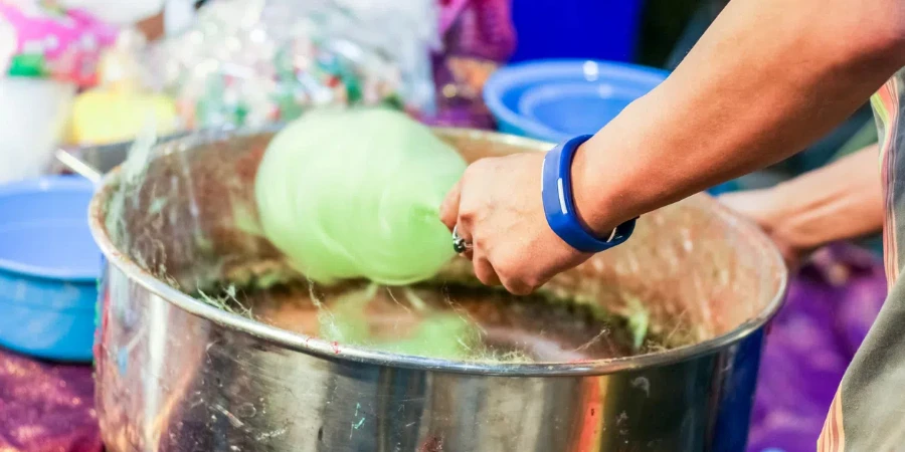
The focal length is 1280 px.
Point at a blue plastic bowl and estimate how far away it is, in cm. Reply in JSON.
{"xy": [564, 95], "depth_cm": 164.9}
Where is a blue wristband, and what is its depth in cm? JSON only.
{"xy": [567, 203], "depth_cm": 88.8}
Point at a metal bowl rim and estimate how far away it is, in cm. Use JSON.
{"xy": [430, 364], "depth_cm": 87.7}
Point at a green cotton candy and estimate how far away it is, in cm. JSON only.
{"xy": [358, 197], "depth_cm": 114.3}
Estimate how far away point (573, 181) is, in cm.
89.3
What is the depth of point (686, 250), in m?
1.258
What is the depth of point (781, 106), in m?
0.796
